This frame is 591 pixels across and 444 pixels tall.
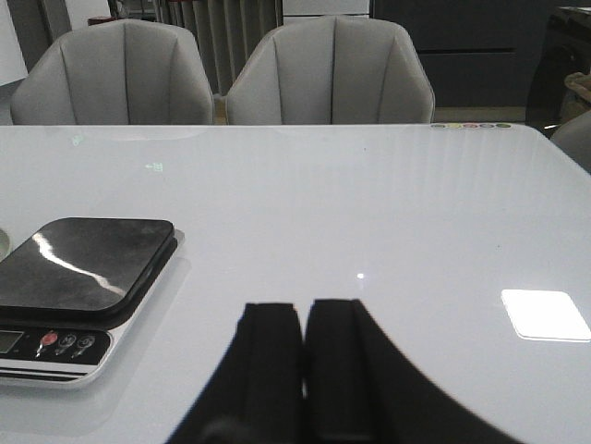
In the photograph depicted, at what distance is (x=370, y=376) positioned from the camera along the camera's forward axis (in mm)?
90

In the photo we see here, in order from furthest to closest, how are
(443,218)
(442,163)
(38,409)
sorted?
1. (442,163)
2. (443,218)
3. (38,409)

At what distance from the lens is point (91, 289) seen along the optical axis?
371mm

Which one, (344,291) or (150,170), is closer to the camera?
(344,291)

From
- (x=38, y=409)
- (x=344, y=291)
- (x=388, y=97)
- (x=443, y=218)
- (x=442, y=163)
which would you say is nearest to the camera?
(x=38, y=409)

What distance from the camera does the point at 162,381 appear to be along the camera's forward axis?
332mm

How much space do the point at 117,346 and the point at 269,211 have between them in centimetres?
26.8

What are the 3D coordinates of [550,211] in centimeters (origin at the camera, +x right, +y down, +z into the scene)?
(30.4, 0.0, 54.1)

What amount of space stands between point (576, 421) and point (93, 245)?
407 millimetres

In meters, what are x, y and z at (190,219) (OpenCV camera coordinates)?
(-0.124, 0.010, 0.554)

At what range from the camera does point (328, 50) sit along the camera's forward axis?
1141mm

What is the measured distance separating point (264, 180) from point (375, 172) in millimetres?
162

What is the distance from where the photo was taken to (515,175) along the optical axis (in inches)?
24.99

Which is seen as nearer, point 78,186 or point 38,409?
point 38,409

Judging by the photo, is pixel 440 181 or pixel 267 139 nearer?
pixel 440 181

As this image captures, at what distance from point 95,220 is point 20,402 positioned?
0.649 ft

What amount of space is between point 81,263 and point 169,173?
299 mm

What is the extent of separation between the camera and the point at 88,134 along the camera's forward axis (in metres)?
0.87

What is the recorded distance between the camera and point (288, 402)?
0.271ft

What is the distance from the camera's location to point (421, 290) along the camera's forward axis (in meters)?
0.42

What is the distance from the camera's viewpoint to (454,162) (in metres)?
0.69

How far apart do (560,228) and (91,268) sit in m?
0.48

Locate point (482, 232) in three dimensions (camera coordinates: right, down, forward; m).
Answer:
(0.209, 0.024, 0.503)
